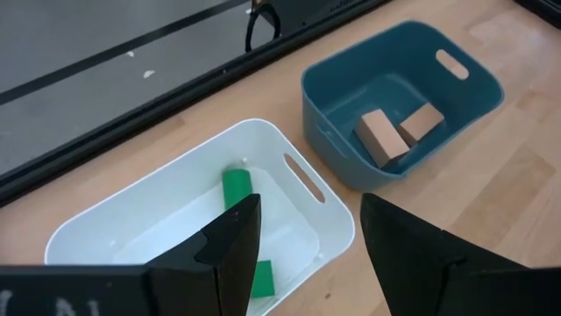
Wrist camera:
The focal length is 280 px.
[INFO] the teal bin at (474, 79) z distance from camera: 329 millimetres
[INFO] farther from lens, the white bin at (289, 211) or pixel (232, 227): the white bin at (289, 211)
[INFO] shallower of pixel (347, 298) and pixel (149, 31): pixel (347, 298)
[INFO] pixel (118, 43) vs pixel (347, 177) nearer: pixel (347, 177)
[INFO] pixel (214, 45) distance from viewpoint: 1636 millimetres
[INFO] lens-to-pixel (374, 150) distance: 332 millimetres
